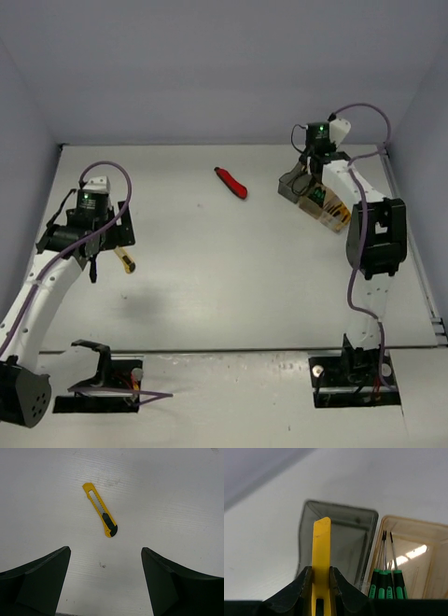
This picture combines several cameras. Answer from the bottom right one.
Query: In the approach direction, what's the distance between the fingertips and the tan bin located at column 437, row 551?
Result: 5.8 cm
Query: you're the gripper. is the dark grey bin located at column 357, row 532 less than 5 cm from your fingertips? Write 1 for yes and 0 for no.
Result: 0
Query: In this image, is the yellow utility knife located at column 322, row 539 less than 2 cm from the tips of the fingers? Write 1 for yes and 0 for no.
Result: 0
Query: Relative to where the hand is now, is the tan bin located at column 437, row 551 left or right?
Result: right
